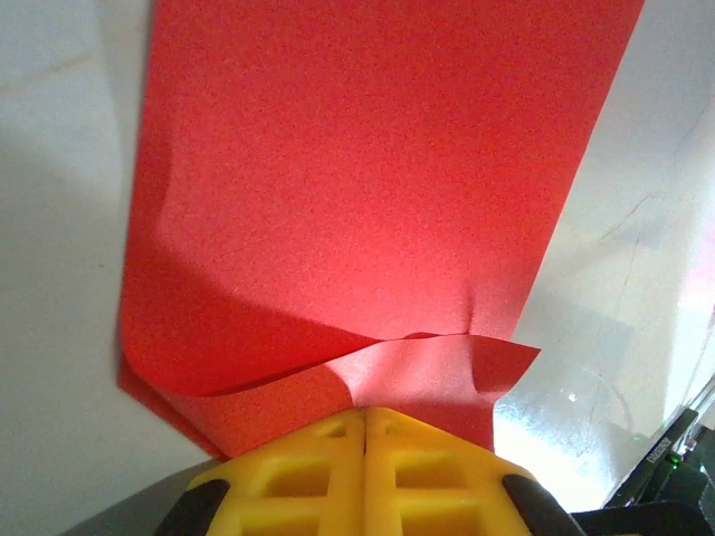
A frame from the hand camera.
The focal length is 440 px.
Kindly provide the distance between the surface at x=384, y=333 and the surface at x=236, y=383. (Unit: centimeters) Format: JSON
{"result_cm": 3.1}
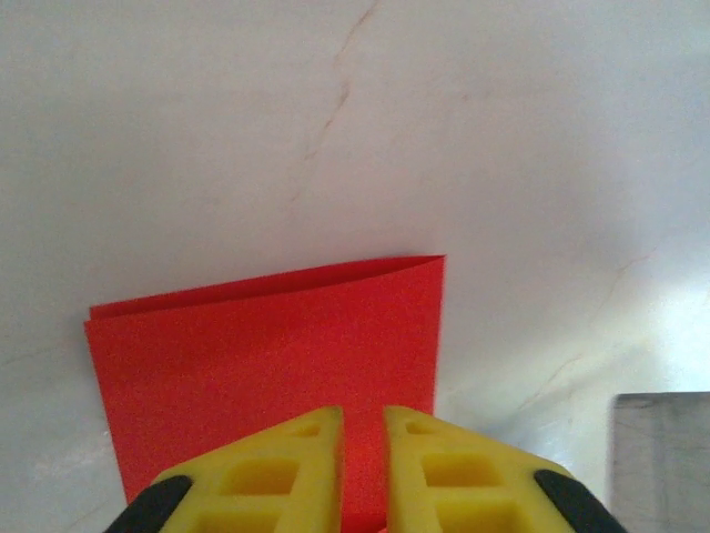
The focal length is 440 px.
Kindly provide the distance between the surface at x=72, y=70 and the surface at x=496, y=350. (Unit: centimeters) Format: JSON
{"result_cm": 15.9}
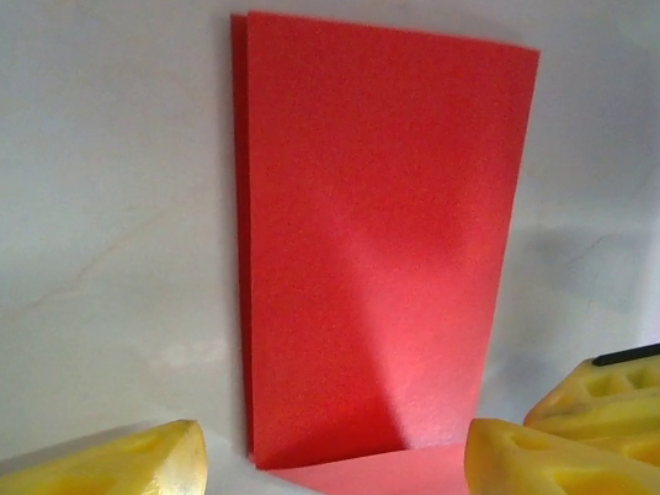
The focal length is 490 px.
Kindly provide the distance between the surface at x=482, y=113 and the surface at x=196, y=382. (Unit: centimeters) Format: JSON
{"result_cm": 10.4}
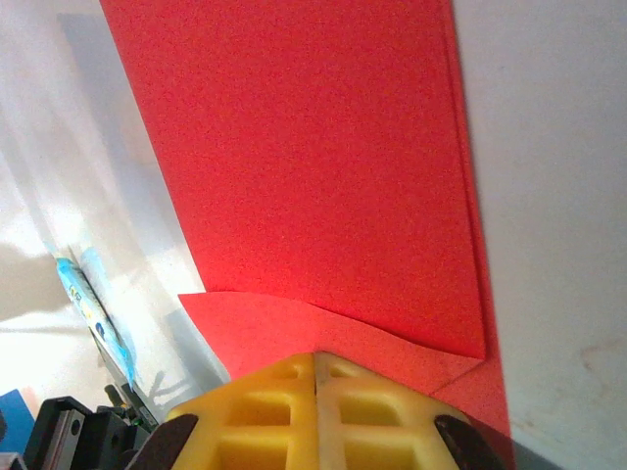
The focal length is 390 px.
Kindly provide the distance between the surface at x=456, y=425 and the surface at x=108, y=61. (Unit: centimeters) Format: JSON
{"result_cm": 14.6}
